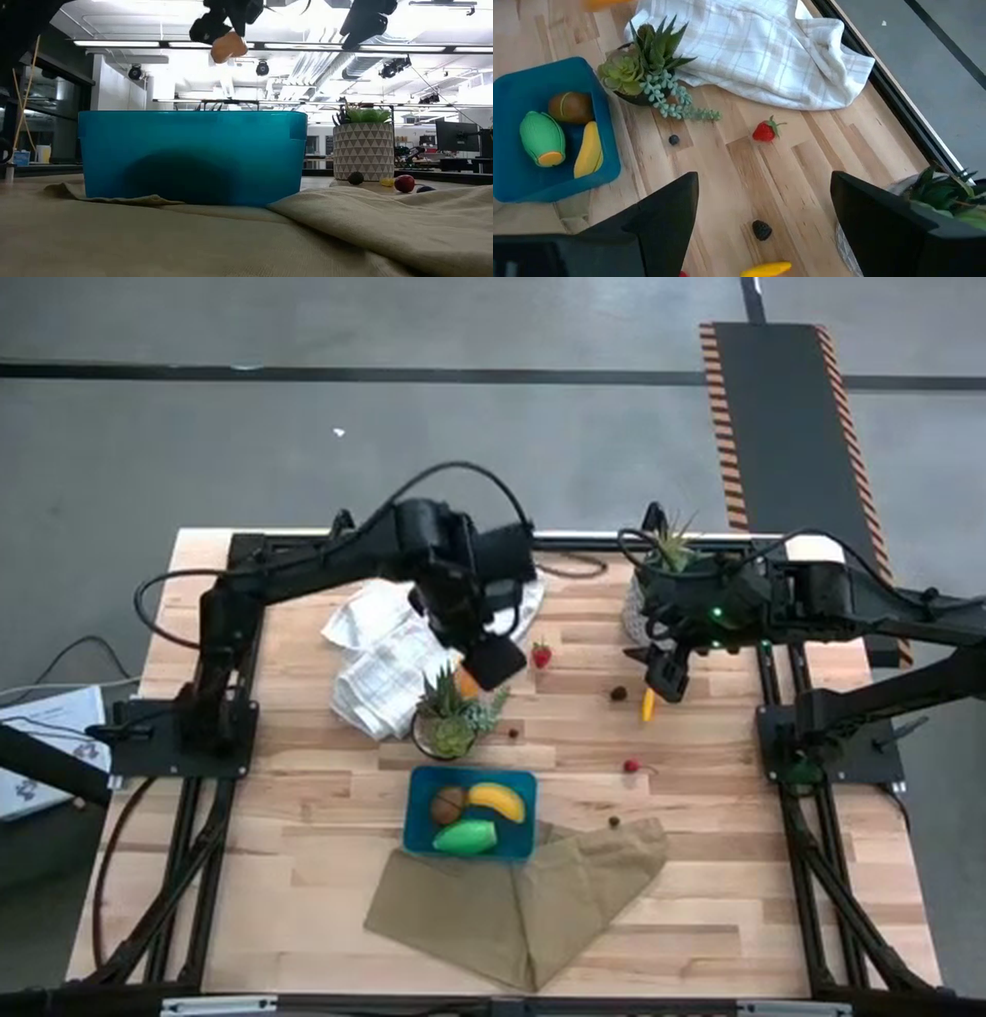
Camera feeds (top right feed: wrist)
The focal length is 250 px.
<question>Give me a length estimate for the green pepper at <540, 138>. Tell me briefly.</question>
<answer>0.087 meters, roughly.</answer>
